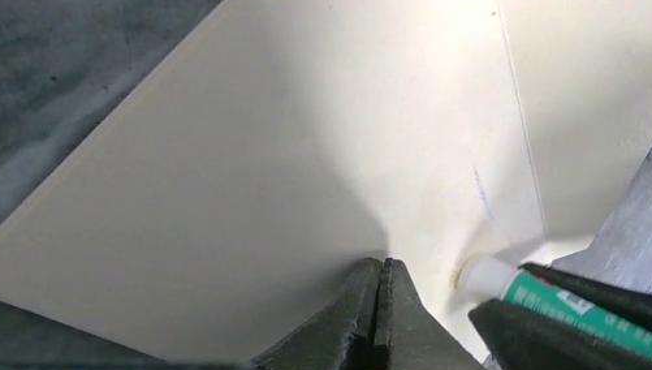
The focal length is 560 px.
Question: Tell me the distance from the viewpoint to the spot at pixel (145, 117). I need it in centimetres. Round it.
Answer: Around 9 centimetres.

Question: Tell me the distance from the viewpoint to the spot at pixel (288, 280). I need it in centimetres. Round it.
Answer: Around 13 centimetres.

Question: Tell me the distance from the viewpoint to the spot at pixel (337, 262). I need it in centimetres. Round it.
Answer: Around 14 centimetres.

